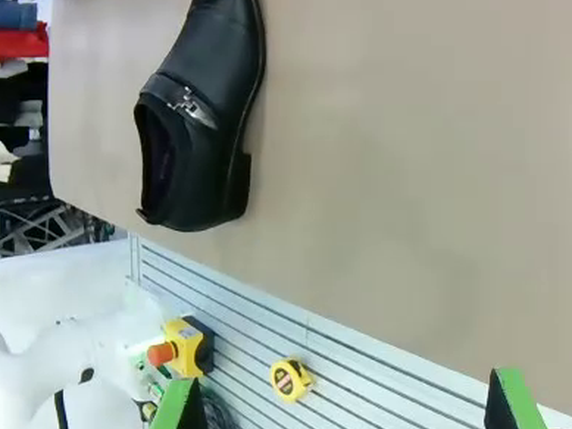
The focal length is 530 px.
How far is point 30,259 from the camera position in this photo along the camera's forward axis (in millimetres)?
2065

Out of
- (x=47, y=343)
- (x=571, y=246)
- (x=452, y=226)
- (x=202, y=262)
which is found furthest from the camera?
(x=47, y=343)

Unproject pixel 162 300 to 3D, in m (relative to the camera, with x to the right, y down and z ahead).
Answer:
(-0.236, 0.161, 0.990)

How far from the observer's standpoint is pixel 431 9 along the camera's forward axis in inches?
13.85

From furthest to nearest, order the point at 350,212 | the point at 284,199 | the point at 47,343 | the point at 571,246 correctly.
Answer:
the point at 47,343
the point at 284,199
the point at 350,212
the point at 571,246

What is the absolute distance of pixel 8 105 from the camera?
162.3 centimetres

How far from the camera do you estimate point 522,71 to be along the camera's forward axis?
30.9cm

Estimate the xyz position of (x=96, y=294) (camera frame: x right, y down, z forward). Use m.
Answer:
(-0.784, 0.322, 2.090)

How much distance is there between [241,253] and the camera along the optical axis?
1.801ft

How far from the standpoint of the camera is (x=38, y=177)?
8.667 feet

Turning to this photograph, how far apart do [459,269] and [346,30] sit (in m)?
0.21

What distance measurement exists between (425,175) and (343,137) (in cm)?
8.4

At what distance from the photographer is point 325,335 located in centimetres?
67.5

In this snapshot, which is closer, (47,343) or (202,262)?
(202,262)

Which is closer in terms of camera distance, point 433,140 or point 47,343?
point 433,140

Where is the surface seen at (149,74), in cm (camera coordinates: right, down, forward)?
(-17.7, -17.9, 65.4)

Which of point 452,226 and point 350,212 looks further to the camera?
point 350,212

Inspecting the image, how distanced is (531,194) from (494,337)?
104 mm

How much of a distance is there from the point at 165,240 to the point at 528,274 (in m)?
0.47

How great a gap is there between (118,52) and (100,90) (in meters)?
0.08

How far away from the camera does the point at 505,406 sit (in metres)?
0.12

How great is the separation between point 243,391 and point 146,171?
474 millimetres

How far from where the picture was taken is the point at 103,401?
213.2cm
